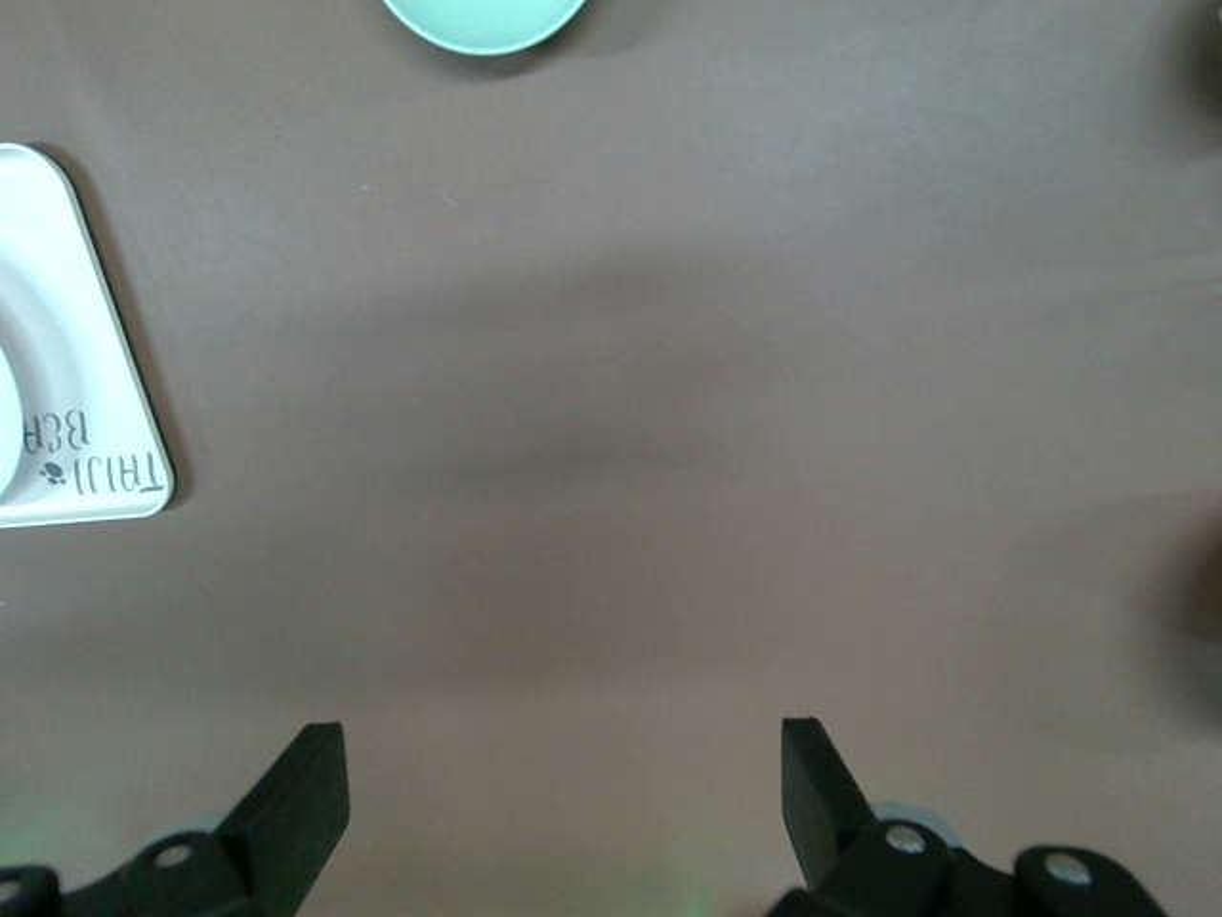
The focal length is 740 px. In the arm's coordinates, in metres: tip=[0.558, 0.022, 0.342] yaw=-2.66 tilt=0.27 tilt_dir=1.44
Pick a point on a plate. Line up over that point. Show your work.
Plate: pixel (516, 33)
Spot straight below the gripper: (675, 381)
Error right in the picture ≈ -0.092 m
Error up in the picture ≈ 0.202 m
Picture right, in the arm's axes = (cos(yaw), sin(yaw)) = (cos(-2.66), sin(-2.66)) = (-0.886, -0.463)
Picture up, in the arm's axes = (-sin(yaw), cos(yaw)) = (0.463, -0.886)
Move = error right × picture right + error up × picture up = -0.092 × (-0.886, -0.463) + 0.202 × (0.463, -0.886) = (0.175, -0.136) m
Target = tip + move = (0.558, 0.022) + (0.175, -0.136) = (0.733, -0.114) m
Distance to move = √(0.175² + (-0.136)²) = 0.222 m
Already lined up (within 0.02 m)? 0.222 ≥ 0.02, so no
